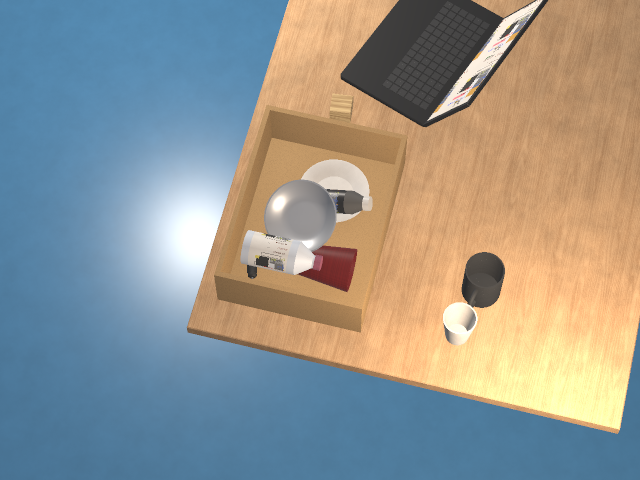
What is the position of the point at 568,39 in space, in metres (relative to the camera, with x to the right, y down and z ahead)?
(0.548, -0.442, 3.539)

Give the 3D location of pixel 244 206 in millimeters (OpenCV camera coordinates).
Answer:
(-154, -68, 3278)

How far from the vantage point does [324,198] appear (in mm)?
3231

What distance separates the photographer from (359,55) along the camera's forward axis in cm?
350.9

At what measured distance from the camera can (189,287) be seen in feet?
14.10

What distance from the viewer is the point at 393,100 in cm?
345.9

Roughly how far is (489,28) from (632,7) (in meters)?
0.33

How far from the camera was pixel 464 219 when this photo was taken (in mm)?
3349

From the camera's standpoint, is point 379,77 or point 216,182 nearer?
point 379,77

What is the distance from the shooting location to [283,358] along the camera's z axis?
4.21 meters

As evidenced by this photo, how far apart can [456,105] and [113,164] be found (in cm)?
143.3

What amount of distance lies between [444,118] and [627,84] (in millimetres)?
438

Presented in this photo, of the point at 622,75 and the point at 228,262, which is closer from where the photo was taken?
the point at 228,262

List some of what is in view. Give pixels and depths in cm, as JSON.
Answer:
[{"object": "mug", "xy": [483, 279], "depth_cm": 328.5}, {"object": "laptop", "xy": [435, 55], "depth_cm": 350.8}]

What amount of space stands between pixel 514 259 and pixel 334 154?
44.4 cm

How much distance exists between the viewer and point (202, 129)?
4.51 metres

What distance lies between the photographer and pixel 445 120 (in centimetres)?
345.1

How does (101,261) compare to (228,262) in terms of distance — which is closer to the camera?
(228,262)
